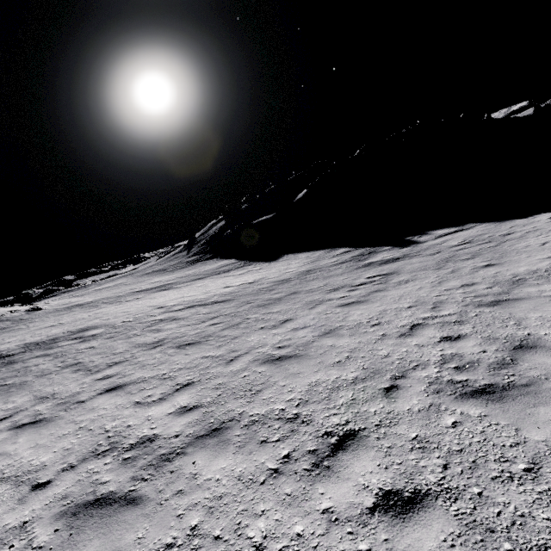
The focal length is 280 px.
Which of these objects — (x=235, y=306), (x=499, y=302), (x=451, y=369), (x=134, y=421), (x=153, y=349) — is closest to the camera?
(x=451, y=369)

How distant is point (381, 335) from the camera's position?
6.94 m

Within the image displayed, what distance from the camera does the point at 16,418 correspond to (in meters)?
6.82

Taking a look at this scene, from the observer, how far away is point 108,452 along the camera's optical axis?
479 centimetres

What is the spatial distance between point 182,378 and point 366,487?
5140 mm

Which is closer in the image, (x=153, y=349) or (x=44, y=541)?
(x=44, y=541)

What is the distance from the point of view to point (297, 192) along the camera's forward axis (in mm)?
56750

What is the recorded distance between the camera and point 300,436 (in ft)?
13.7

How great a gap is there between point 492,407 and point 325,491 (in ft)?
8.71

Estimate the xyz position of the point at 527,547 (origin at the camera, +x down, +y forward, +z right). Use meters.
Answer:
(2.31, 2.34, 2.14)

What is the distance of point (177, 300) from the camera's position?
19047 mm

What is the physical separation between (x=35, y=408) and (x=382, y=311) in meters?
9.95

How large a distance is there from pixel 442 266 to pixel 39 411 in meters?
14.6

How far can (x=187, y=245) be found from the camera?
72812 mm

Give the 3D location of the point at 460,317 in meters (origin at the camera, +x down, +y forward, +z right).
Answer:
(1.06, 6.97, 4.67)

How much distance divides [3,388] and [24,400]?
2.36 meters

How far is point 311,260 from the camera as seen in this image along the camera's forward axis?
75.9ft

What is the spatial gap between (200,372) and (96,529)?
3.80 metres

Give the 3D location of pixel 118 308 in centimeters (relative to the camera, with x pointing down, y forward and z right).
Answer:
(252, 2098, -1197)

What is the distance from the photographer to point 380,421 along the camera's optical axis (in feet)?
13.5

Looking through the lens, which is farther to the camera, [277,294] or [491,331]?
[277,294]

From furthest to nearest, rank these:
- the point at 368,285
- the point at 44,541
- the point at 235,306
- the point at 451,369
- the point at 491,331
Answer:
1. the point at 235,306
2. the point at 368,285
3. the point at 491,331
4. the point at 451,369
5. the point at 44,541

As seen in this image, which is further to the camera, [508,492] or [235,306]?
[235,306]
